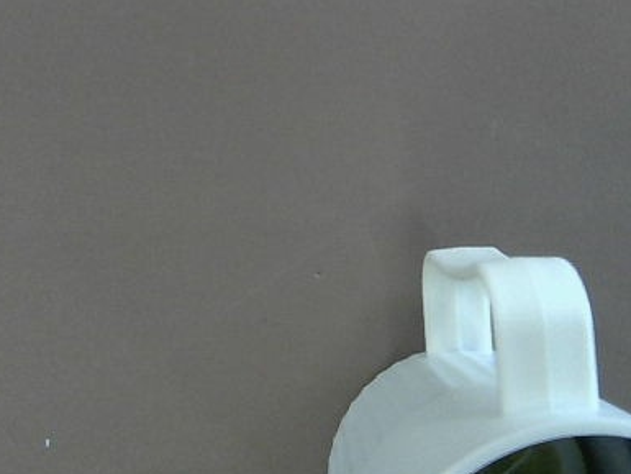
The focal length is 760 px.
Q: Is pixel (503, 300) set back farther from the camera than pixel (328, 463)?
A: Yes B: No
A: B
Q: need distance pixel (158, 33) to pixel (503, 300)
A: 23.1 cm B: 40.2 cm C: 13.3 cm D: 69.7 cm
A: C
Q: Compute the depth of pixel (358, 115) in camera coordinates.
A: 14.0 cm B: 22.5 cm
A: B
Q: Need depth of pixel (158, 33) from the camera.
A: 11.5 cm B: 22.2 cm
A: B
